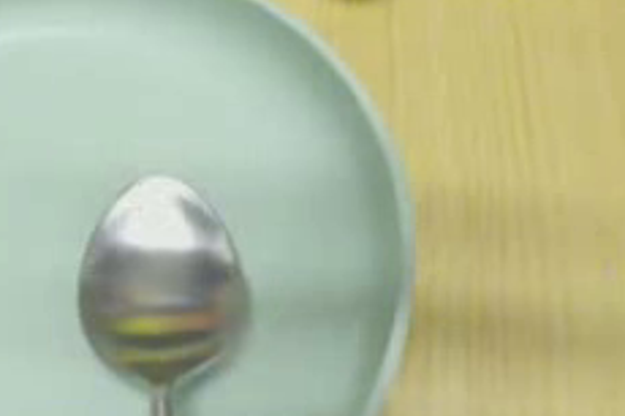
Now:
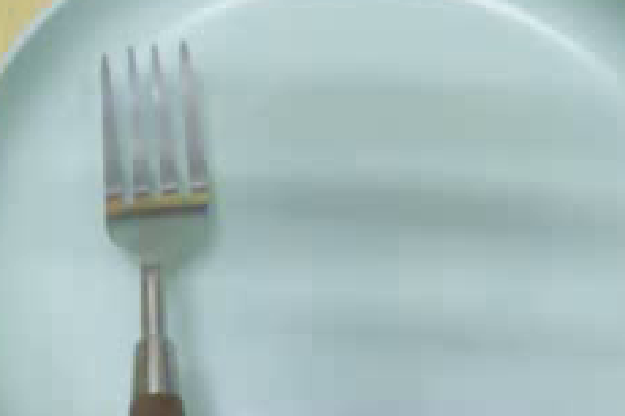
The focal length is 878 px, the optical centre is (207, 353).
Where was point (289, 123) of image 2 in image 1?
out of view
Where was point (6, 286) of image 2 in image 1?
out of view
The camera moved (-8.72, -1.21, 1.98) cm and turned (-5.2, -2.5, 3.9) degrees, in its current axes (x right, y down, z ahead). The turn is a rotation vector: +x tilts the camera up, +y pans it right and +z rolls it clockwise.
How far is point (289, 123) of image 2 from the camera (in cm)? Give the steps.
Match in image 1: out of view, so can't triangulate
Depth by eye: about 21.5 cm
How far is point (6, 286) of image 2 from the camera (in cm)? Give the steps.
Match in image 1: out of view, so can't triangulate
Depth by eye: about 20.5 cm
